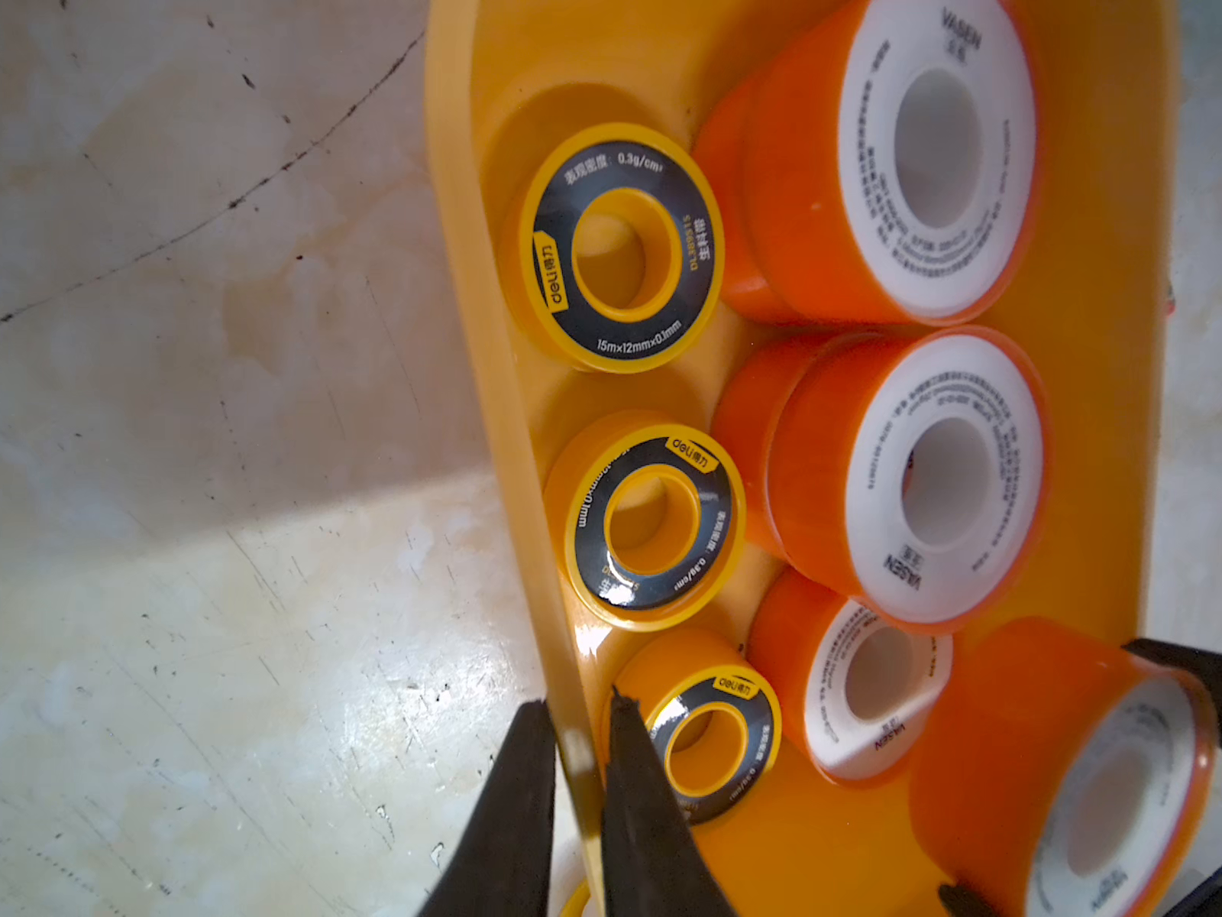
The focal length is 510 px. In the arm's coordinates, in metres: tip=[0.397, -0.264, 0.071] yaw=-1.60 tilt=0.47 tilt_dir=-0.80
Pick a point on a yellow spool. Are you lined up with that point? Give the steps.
Yellow spool: pixel (643, 491)
Going straight down, the gripper lands at: (569, 734)
Offset right in the image ≈ 0.038 m
Offset up in the image ≈ 0.030 m
Image right, in the arm's axes = (cos(yaw), sin(yaw)) = (cos(-1.60), sin(-1.60)) = (-0.029, -1.000)
Image up, in the arm's axes = (-sin(yaw), cos(yaw)) = (1.000, -0.029)
Move = offset right × image right + offset up × image up = 0.038 × (-0.029, -1.000) + 0.030 × (1.000, -0.029) = (0.029, -0.039) m
New position = tip + move = (0.397, -0.264) + (0.029, -0.039) = (0.426, -0.303) m
Distance to move = √(0.029² + (-0.039)²) = 0.049 m
Lined up (within 0.02 m)? 0.049 ≥ 0.02, so no
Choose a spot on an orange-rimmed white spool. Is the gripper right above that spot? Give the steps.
Orange-rimmed white spool: pixel (1065, 756)
Going straight down, the gripper lands at: (569, 734)
Offset right in the image ≈ 0.110 m
Offset up in the image ≈ -0.018 m
Image right, in the arm's axes = (cos(yaw), sin(yaw)) = (cos(-1.60), sin(-1.60)) = (-0.029, -1.000)
Image up, in the arm's axes = (-sin(yaw), cos(yaw)) = (1.000, -0.029)
Move = offset right × image right + offset up × image up = 0.110 × (-0.029, -1.000) + (-0.018) × (1.000, -0.029) = (-0.021, -0.109) m
New position = tip + move = (0.397, -0.264) + (-0.021, -0.109) = (0.376, -0.373) m
Distance to move = √((-0.021)² + (-0.109)²) = 0.111 m
Lined up (within 0.02 m)? 0.111 ≥ 0.02, so no
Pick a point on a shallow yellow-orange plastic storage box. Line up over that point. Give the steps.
Shallow yellow-orange plastic storage box: pixel (674, 59)
Going straight down, the gripper lands at: (569, 734)
Offset right in the image ≈ 0.043 m
Offset up in the image ≈ 0.135 m
Image right, in the arm's axes = (cos(yaw), sin(yaw)) = (cos(-1.60), sin(-1.60)) = (-0.029, -1.000)
Image up, in the arm's axes = (-sin(yaw), cos(yaw)) = (1.000, -0.029)
Move = offset right × image right + offset up × image up = 0.043 × (-0.029, -1.000) + 0.135 × (1.000, -0.029) = (0.134, -0.047) m
New position = tip + move = (0.397, -0.264) + (0.134, -0.047) = (0.531, -0.311) m
Distance to move = √(0.134² + (-0.047)²) = 0.142 m
Lined up to begin with (within 0.02 m)? 0.142 ≥ 0.02, so no
